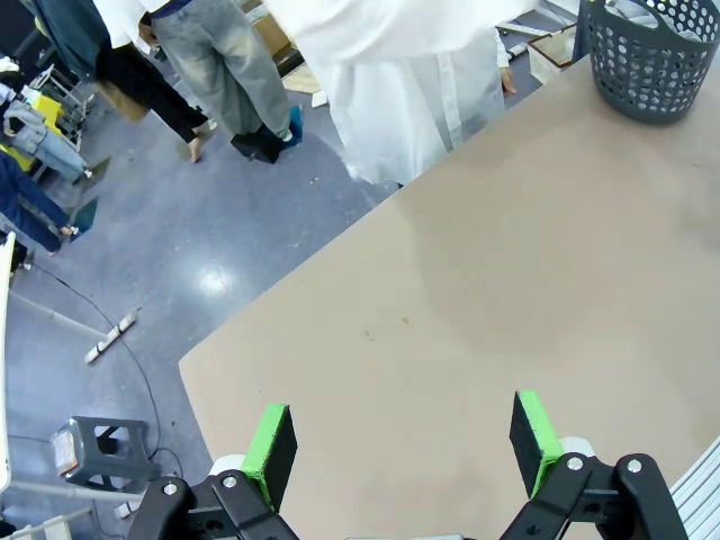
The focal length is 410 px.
[request] Is the grey step stool located at x=96, y=443 set back farther from the camera than the spot at pixel x=311, y=99?
[reply] no
[request] Need to know the nearer one: the spot at pixel x=129, y=278 or the spot at pixel x=360, y=260.
[reply] spot at pixel x=360, y=260
[request] What depth would a depth sensor at the camera report for the spot at pixel x=684, y=260, in feet? Just the number.
[reply] 1.4
